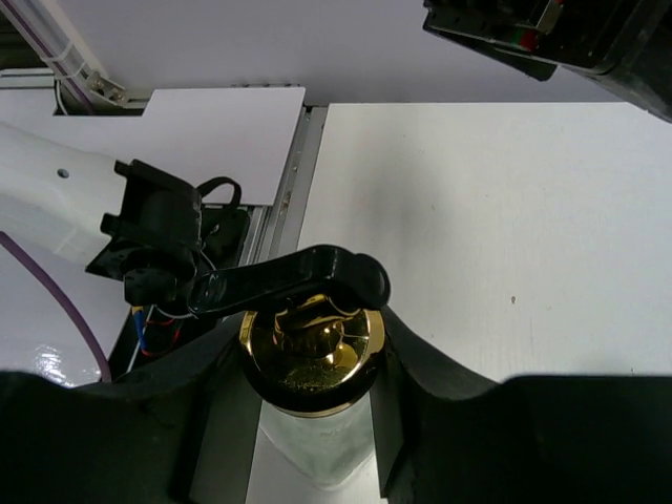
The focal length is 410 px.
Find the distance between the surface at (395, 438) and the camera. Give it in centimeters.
Looks like 7.6 centimeters.
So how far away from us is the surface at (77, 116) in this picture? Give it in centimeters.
Depth: 57.6 centimeters.
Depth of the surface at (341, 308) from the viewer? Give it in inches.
It's about 3.6 inches away.
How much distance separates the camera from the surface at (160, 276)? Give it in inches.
About 11.5 inches from the camera.
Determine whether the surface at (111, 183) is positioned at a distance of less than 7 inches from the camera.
no
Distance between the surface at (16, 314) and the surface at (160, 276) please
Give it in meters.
Looks like 0.256 meters.
